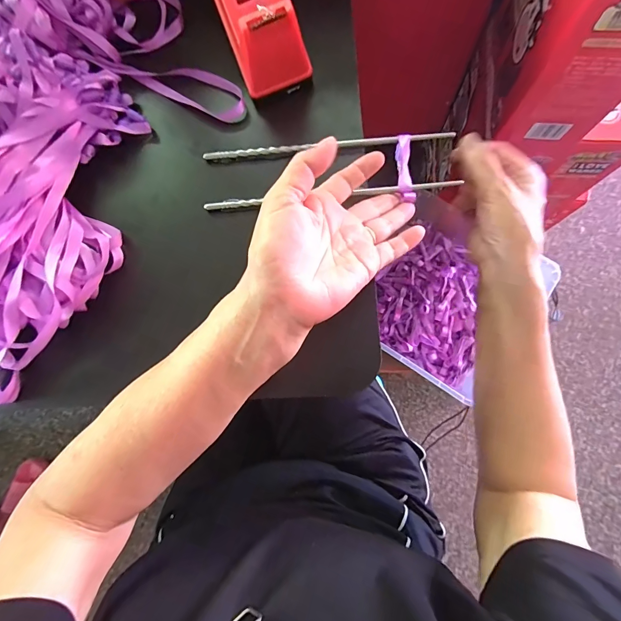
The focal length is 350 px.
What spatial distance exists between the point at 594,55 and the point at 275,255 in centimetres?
38.3

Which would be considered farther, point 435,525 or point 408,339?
point 408,339

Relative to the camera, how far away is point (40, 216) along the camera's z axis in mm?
302

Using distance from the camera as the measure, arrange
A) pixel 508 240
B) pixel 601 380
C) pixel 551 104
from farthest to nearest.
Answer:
pixel 601 380 → pixel 551 104 → pixel 508 240

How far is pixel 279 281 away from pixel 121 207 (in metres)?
0.217

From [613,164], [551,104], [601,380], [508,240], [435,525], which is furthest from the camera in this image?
[601,380]

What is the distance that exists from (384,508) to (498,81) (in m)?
0.554

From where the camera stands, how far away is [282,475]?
0.412 metres

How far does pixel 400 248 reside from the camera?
26.8cm

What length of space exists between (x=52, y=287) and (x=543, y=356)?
405 mm

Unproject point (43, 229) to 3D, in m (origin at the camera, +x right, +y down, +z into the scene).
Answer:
(-0.229, -0.069, 0.302)

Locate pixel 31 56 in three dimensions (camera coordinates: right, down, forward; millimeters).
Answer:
(-238, -216, 301)

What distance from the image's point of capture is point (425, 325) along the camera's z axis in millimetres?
669

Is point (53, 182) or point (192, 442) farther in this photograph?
point (53, 182)

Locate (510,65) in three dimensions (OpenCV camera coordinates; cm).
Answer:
(24.6, -30.0, 43.7)

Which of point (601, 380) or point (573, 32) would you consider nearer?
point (573, 32)

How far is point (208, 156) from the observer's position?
1.069 ft

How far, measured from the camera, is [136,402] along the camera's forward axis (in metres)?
0.245

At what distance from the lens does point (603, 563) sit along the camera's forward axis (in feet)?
0.753

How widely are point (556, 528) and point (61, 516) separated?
0.352 m

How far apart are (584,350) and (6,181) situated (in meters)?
1.262

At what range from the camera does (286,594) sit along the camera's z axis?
0.236 metres

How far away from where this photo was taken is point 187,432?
24.1 centimetres
